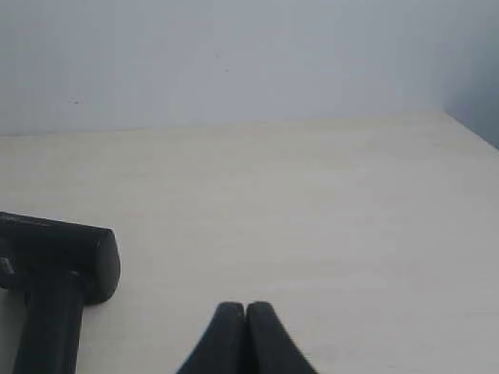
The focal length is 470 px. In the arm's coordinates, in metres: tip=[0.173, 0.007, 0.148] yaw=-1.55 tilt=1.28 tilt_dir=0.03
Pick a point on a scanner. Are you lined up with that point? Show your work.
Scanner: at (46, 300)
Spot straight below the gripper: below the picture
Error right in the picture ~ -0.137 m
Error up in the picture ~ 0.147 m
Picture right, in the arm's axes = (cos(yaw), sin(yaw)) = (cos(-1.55), sin(-1.55)) = (0.021, -1.000)
Picture up, in the arm's axes = (-sin(yaw), cos(yaw)) = (1.000, 0.021)
Move = error right * picture right + error up * picture up = -0.137 * (0.021, -1.000) + 0.147 * (1.000, 0.021) = (0.144, 0.140) m
Goal = tip + move = (0.173, 0.007) + (0.144, 0.140) = (0.317, 0.147) m
Distance to move = sqrt(0.144**2 + 0.140**2) = 0.201 m
Lined up (within 0.02 m)? 0.201 >= 0.02, so no
